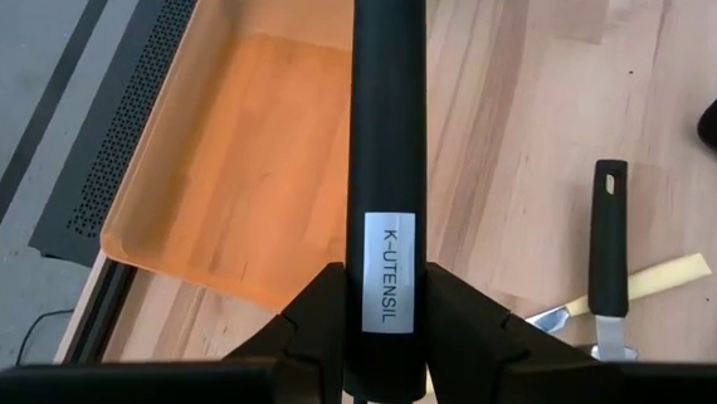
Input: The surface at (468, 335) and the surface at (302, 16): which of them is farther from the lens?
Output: The surface at (302, 16) lies farther out.
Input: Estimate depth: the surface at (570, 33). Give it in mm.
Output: Around 388 mm.
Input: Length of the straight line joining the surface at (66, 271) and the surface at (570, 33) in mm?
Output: approx 1431 mm
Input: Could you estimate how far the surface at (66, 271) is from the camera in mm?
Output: 1218 mm or so.
